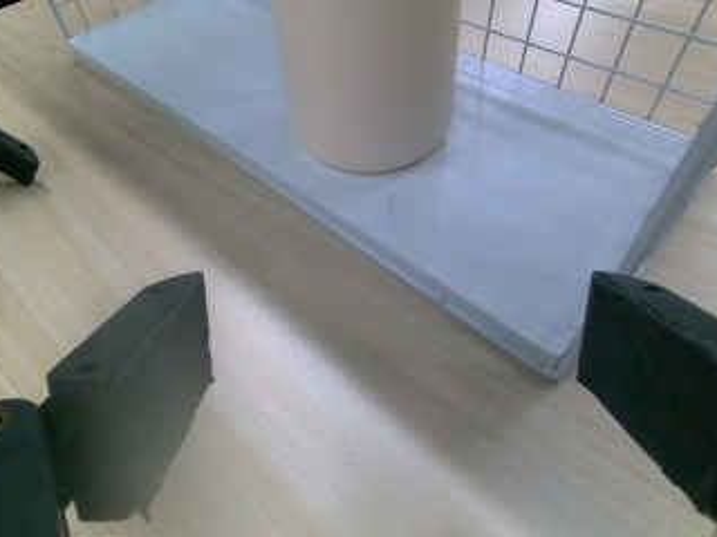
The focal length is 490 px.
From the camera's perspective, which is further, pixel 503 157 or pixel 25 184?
pixel 25 184

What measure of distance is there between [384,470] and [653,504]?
0.288 feet

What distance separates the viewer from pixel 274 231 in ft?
0.796

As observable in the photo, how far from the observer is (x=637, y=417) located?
0.086 m

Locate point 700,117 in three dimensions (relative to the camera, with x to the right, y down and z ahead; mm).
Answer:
(194, -86, 277)

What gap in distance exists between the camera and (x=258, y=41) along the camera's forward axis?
0.333 meters

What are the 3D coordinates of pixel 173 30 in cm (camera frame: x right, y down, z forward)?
(-13.5, -17.5, 35.2)

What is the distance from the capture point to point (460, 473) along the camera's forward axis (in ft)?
0.550

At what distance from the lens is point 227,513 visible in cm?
16.4

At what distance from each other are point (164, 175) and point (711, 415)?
0.270 metres

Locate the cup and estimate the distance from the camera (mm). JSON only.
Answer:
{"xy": [366, 77], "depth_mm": 197}

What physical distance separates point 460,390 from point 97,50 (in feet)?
1.109

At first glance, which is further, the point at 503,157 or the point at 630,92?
the point at 630,92

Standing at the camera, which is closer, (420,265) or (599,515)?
(599,515)

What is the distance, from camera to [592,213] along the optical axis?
8.61 inches

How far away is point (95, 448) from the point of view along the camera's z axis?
65 millimetres

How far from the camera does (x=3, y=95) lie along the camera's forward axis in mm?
337

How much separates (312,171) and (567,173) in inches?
4.90
